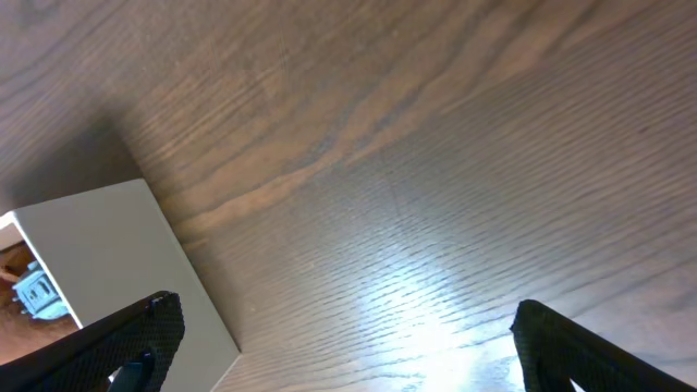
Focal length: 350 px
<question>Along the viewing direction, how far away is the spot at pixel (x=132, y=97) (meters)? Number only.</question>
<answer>0.293</answer>
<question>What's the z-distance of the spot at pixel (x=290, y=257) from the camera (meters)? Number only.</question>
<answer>0.288</answer>
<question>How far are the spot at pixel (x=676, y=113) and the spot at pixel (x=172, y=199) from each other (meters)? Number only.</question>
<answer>0.359</answer>
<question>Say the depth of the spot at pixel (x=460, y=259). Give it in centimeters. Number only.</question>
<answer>25.1</answer>
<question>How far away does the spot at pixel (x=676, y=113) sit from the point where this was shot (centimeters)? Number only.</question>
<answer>19.9</answer>
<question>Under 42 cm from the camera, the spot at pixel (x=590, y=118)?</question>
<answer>yes</answer>
